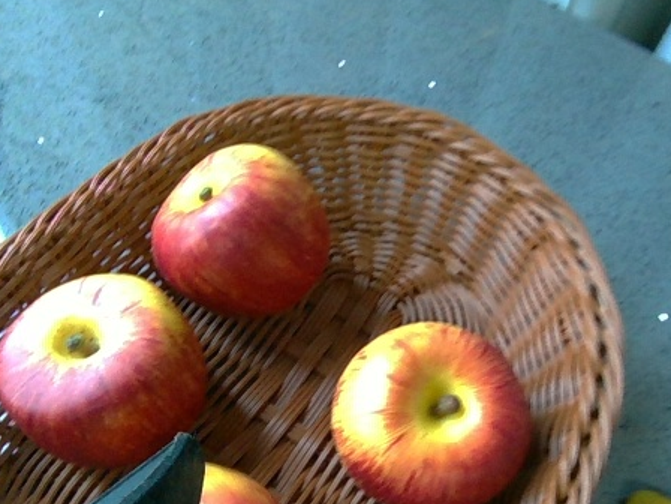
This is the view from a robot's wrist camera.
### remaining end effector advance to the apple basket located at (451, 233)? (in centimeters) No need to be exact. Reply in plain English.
Along the tool axis, the apple basket located at (451, 233) sits beyond the tool tip by 22 centimeters.

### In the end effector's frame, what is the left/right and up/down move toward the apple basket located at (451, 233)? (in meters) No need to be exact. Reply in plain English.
The alignment correction needed for the apple basket located at (451, 233) in the gripper's frame is 0.03 meters to the right and 0.04 meters down.

